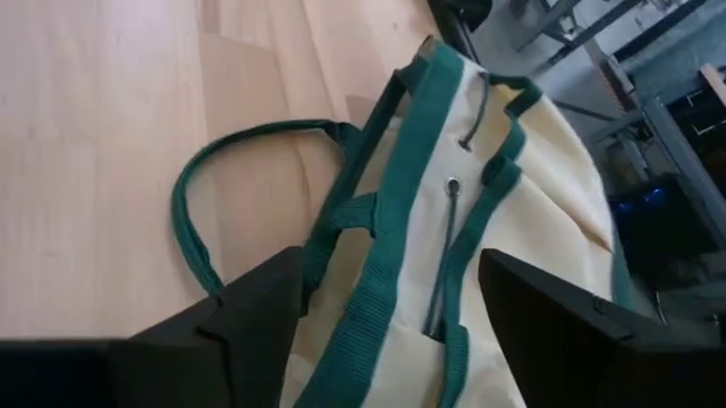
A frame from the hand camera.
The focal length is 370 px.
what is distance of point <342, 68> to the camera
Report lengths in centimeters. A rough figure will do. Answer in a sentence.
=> Seen from the camera, point <342, 68> lies at a depth of 27 cm.
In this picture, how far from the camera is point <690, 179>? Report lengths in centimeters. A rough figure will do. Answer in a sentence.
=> From the viewpoint of this photo, point <690, 179> is 211 cm away.
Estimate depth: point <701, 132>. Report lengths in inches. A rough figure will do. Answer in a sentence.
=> Measured from the camera, point <701, 132> is 85 in away.
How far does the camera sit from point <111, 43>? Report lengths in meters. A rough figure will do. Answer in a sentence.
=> The estimated depth of point <111, 43> from the camera is 0.18 m.
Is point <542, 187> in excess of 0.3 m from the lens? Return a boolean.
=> false
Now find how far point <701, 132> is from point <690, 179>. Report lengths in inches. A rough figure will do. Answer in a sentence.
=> The Euclidean distance from point <690, 179> to point <701, 132> measures 12 in.
